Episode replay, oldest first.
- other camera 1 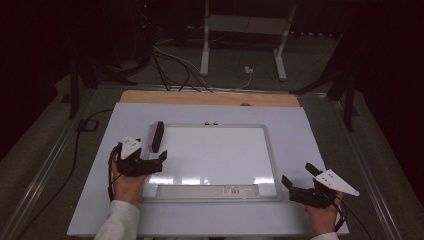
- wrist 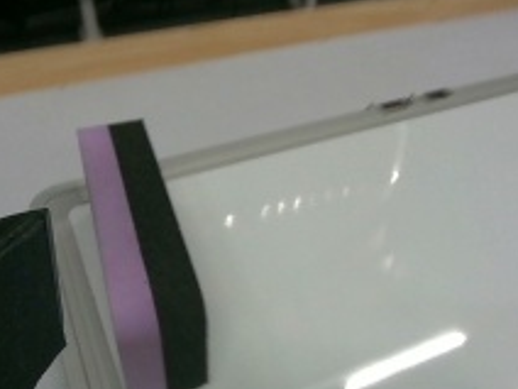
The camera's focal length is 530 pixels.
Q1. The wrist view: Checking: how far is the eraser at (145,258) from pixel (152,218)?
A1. The straight-line distance between the eraser at (145,258) and pixel (152,218) is 18 mm.

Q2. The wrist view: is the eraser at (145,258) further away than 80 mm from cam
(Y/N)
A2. Y

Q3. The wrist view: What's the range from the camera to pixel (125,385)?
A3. The range from the camera to pixel (125,385) is 171 mm.

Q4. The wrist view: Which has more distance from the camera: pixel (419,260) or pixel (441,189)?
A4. Depth comparison of pixel (441,189) and pixel (419,260): the farther is pixel (441,189).

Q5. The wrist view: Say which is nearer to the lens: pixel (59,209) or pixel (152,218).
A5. Of the two, pixel (59,209) and pixel (152,218), the one nearest the camera is pixel (152,218).

